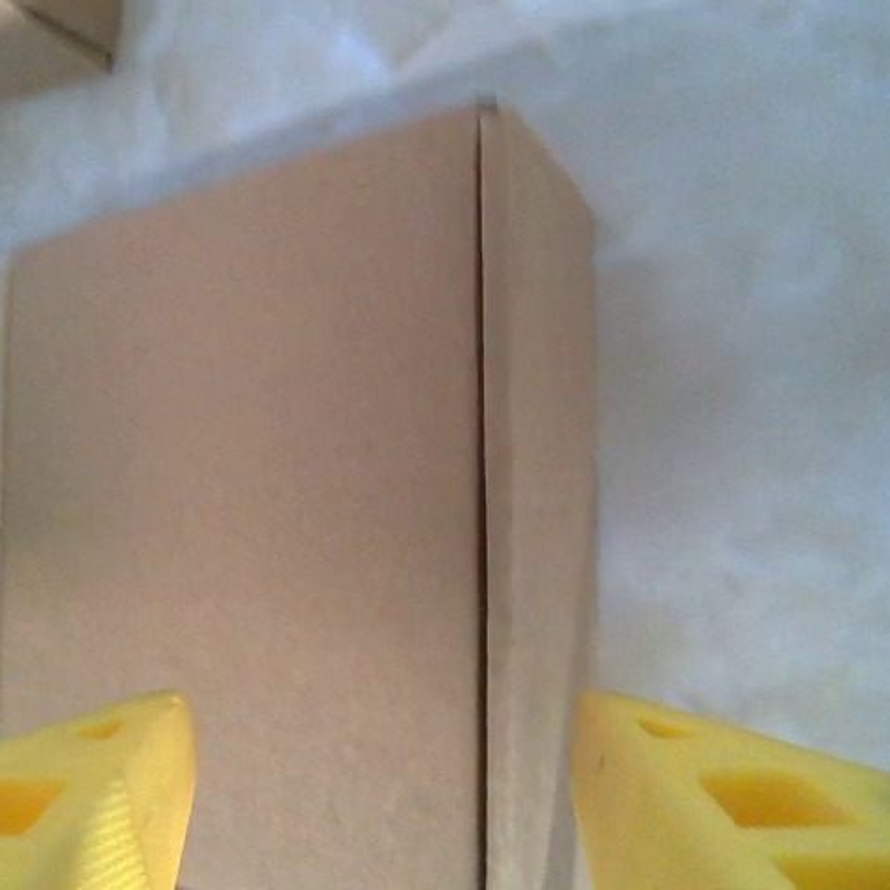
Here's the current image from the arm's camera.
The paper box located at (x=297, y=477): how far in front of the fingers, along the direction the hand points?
0.053 metres

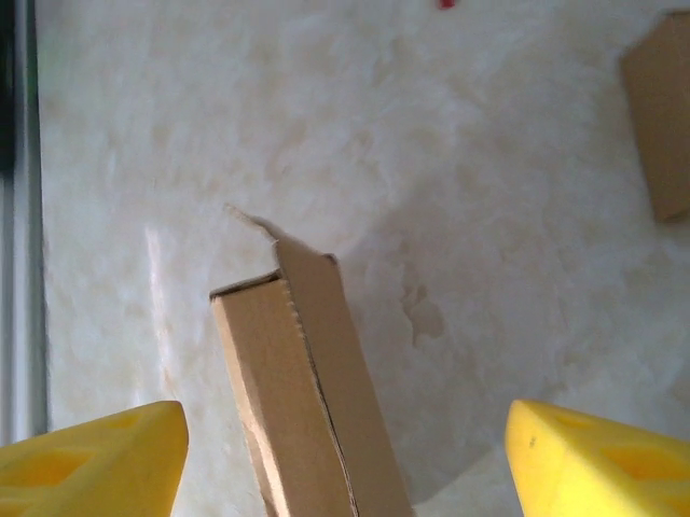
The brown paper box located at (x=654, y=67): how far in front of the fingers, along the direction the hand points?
0.286 metres

